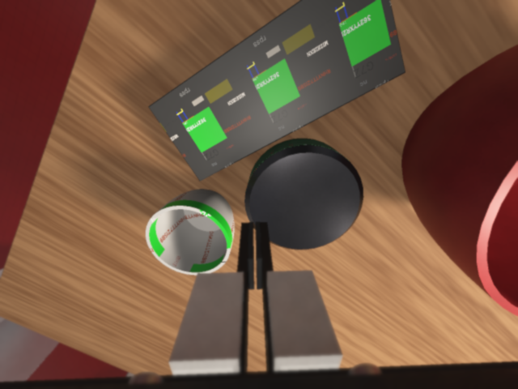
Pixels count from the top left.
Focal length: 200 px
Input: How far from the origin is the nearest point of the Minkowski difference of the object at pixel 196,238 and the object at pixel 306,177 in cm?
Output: Approx. 1.3 cm
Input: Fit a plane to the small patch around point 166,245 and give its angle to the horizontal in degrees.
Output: Approx. 87 degrees
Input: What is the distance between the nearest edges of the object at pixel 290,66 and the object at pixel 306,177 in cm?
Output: Approx. 0.5 cm
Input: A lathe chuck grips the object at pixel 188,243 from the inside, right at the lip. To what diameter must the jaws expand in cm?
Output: Approx. 5.7 cm
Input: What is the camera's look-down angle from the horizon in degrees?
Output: Approx. 65 degrees
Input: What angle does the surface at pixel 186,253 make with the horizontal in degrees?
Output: Approx. 85 degrees
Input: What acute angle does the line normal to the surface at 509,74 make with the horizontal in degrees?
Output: Approx. 7 degrees
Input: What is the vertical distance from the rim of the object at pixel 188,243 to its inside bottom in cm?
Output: Approx. 4.4 cm
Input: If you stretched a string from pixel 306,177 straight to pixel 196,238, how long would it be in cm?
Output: Approx. 11.7 cm
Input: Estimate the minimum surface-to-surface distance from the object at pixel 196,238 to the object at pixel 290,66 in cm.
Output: Approx. 0.8 cm
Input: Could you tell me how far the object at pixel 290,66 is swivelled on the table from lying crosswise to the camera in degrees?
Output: Approx. 28 degrees
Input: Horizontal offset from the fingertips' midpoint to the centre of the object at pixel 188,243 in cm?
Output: Approx. 6.0 cm
